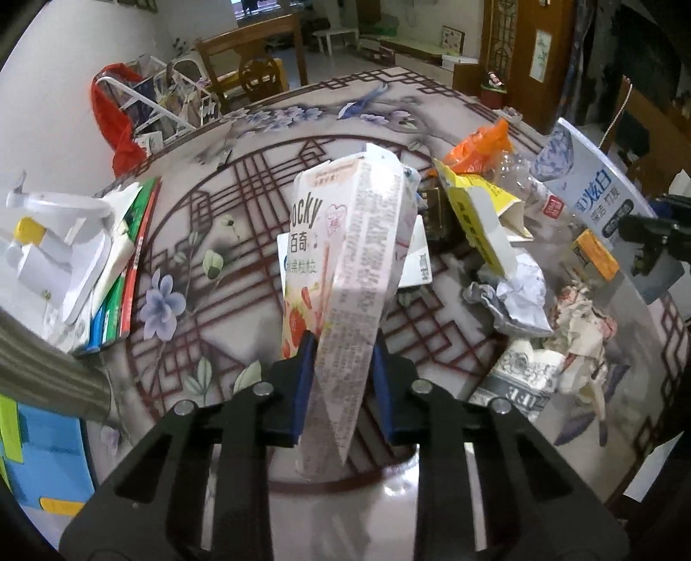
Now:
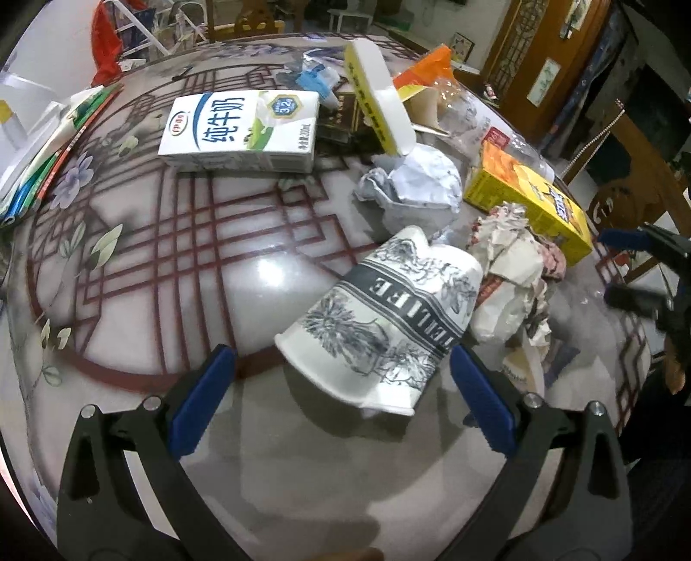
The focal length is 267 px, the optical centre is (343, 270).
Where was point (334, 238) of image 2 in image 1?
[458, 342]
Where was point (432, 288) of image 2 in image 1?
[541, 386]
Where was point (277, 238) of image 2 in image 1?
[416, 353]
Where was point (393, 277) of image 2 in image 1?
[519, 385]
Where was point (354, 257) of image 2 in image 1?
[475, 354]
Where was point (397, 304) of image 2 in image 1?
[524, 403]
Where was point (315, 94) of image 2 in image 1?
[419, 217]
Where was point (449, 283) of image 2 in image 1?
[549, 378]
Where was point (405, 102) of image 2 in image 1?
[496, 216]
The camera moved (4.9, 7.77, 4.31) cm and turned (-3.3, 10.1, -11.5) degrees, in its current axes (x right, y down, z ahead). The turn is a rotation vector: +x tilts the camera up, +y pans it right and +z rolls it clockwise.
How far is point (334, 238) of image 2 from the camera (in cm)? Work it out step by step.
Match in image 1: (458, 342)
Lens distortion: too large to triangulate
Depth: about 16.2 cm
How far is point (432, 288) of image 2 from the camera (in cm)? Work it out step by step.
Match in image 1: (541, 386)
Lens distortion: too large to triangulate
Depth: about 9.9 cm
